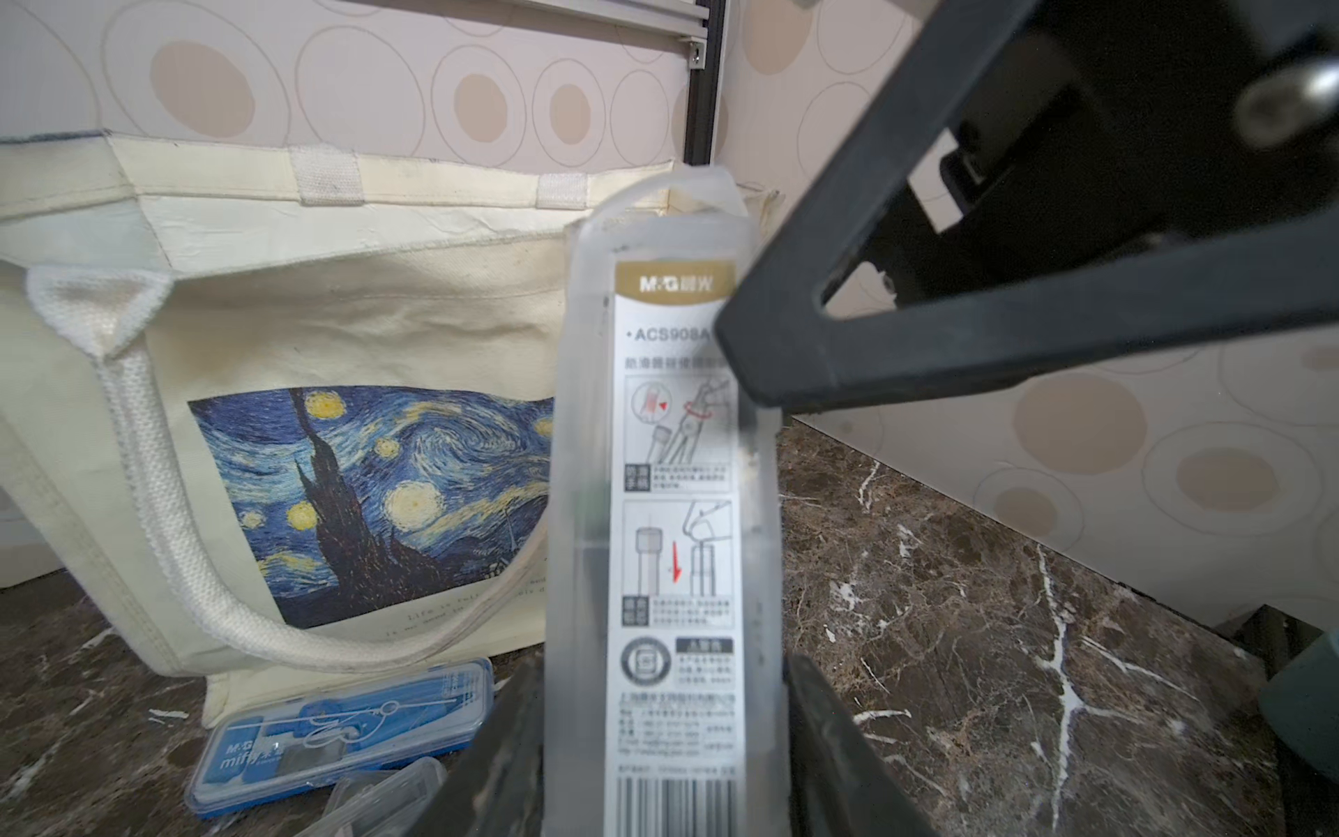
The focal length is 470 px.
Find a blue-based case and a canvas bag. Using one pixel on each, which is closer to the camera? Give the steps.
Blue-based case: at (281, 751), depth ≈ 27.0 cm
Canvas bag: at (309, 306), depth ≈ 18.4 cm
Depths: 18.4 < 27.0
Closer to the camera: canvas bag
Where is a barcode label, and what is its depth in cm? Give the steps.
Pixel: (662, 806)
Edge pixels: (616, 807), (735, 807)
Apparent size = 735 − 616 = 119 px
Real size ≈ 2.0 cm
Distance = focal length × real size ÷ apparent size = 470 × 2.0 ÷ 119 = 7.9 cm
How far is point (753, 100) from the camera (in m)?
0.636
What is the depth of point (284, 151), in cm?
29.9
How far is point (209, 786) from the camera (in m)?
0.257
